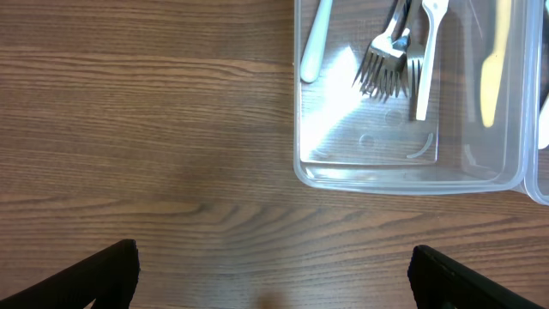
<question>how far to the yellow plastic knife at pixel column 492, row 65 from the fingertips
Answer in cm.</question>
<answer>34.7</answer>
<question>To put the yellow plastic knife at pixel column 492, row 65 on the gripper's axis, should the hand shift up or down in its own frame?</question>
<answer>up</answer>
